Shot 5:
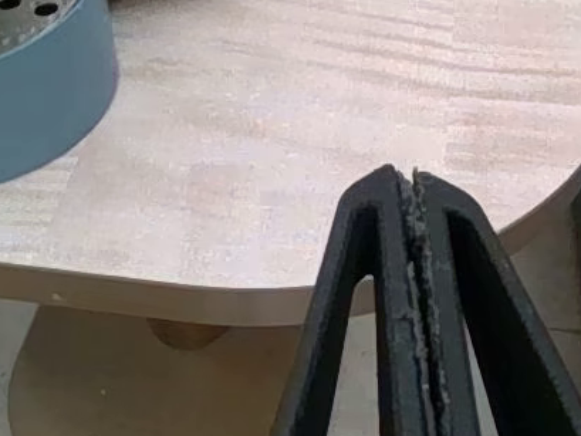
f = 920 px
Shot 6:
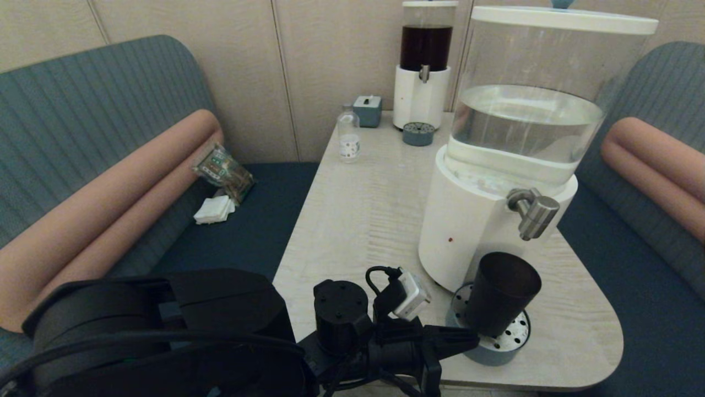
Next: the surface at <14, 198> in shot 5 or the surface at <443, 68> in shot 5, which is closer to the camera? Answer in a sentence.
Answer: Of the surface at <14, 198> in shot 5 and the surface at <443, 68> in shot 5, the camera is closer to the surface at <14, 198> in shot 5.
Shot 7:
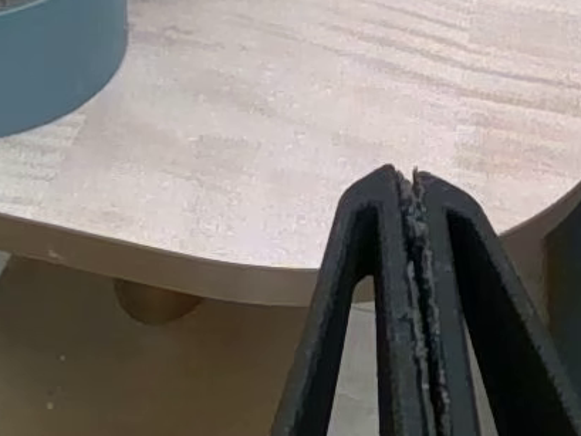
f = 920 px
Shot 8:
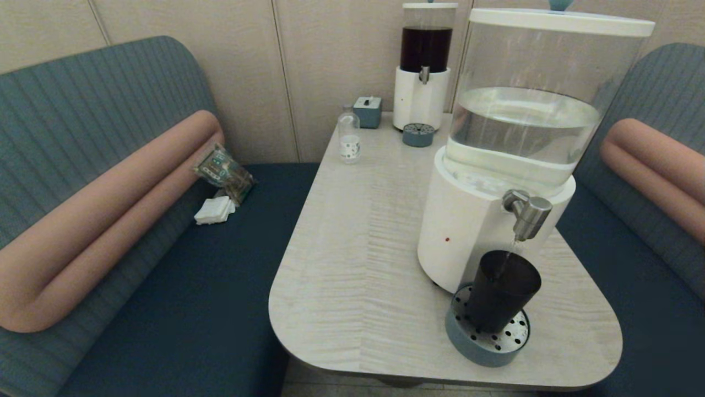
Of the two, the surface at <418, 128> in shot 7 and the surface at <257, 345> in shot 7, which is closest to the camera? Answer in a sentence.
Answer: Between the surface at <418, 128> in shot 7 and the surface at <257, 345> in shot 7, the one that comes first in depth is the surface at <418, 128> in shot 7.
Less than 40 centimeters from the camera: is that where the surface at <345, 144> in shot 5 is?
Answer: Yep
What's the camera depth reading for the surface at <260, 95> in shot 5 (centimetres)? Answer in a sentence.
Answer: From the lens, the surface at <260, 95> in shot 5 is about 36.2 centimeters away.
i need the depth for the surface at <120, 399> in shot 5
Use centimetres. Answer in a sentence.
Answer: Relative to the camera, the surface at <120, 399> in shot 5 sits at a depth of 111.1 centimeters.
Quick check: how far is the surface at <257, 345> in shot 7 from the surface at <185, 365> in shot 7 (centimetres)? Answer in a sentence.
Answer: Going straight from the surface at <257, 345> in shot 7 to the surface at <185, 365> in shot 7 covers 9.4 centimeters.
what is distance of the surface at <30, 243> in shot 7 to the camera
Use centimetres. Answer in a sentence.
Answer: As far as I can tell, the surface at <30, 243> in shot 7 is 30.8 centimeters from the camera.
